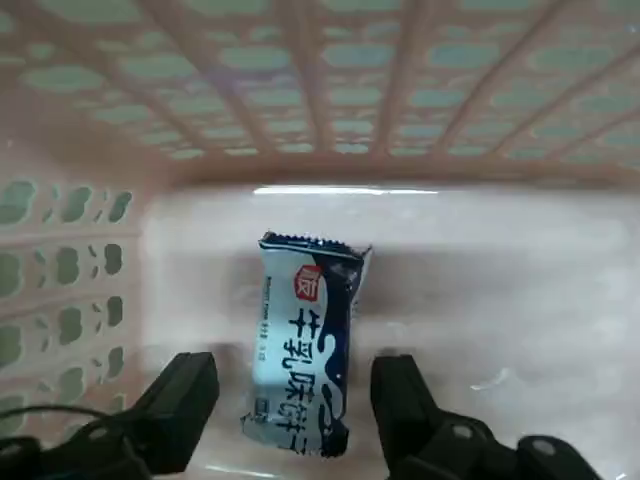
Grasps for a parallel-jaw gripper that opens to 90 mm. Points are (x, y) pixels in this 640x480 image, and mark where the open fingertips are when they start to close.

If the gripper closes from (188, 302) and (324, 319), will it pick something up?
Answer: No

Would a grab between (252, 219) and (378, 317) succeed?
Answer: No

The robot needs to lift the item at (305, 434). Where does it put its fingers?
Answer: [[235, 328], [373, 344]]

